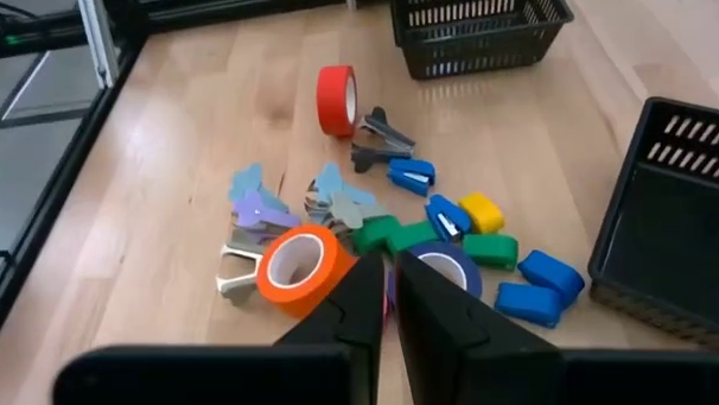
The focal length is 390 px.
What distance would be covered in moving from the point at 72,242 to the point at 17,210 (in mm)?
91

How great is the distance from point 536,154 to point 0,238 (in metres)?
0.50

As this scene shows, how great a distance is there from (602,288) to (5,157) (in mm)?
599

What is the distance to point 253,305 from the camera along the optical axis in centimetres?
28.7

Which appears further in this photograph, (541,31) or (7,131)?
(7,131)

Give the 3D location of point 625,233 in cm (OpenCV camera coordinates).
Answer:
(19.0, 2.2, 27.4)

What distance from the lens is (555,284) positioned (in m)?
0.24

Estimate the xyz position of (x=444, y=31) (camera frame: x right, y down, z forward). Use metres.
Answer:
(0.095, -0.191, 0.430)

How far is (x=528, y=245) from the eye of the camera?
0.923 ft

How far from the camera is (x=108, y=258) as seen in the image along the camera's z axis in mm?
332

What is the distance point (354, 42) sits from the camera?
0.45 m

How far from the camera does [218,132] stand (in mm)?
401

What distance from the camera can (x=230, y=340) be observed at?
0.902 feet

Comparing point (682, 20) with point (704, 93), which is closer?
point (704, 93)

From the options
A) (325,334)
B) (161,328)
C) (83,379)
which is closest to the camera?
(83,379)

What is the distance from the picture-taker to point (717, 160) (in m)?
0.27

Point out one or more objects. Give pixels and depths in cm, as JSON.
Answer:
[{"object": "red roll", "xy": [337, 100], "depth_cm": 32.8}, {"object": "orange roll", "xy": [293, 266], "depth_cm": 27.3}]

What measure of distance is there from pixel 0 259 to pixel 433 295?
43.2cm
